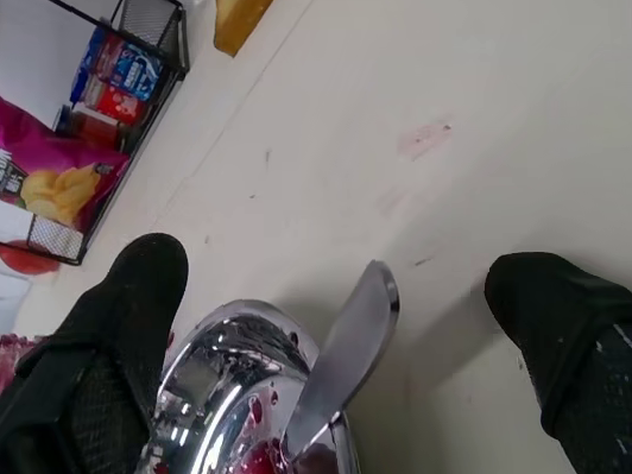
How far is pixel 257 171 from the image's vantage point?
254 millimetres

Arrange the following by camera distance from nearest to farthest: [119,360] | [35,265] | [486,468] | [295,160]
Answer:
[119,360], [486,468], [295,160], [35,265]

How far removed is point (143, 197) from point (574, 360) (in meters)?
0.42

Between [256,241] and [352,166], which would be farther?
[256,241]

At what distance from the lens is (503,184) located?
125 mm

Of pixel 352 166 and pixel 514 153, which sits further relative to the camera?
pixel 352 166

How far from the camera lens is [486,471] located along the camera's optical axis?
0.326ft

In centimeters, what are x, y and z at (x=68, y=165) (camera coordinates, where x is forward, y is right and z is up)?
(49.8, -27.2, 7.8)

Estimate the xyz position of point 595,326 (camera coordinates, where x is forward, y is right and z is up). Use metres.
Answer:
(0.069, 0.040, -0.013)

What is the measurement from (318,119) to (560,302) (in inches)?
6.32

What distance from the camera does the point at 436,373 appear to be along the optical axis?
11.9 cm

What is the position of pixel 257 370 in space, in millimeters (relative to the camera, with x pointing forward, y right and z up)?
(174, -22, -49)

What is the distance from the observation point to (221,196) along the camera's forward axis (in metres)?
0.28

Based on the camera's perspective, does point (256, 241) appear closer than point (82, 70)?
Yes

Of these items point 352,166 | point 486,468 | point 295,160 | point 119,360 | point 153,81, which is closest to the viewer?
point 119,360

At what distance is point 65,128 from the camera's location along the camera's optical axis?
0.55m

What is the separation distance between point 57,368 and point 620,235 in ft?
0.35

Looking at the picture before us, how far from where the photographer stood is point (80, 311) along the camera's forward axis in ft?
0.23

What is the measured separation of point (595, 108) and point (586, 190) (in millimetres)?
22

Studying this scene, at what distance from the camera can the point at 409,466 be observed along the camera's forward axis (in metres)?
0.11

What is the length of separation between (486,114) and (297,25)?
0.18 m

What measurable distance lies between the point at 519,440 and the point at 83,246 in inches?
22.92

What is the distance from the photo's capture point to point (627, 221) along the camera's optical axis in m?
0.10
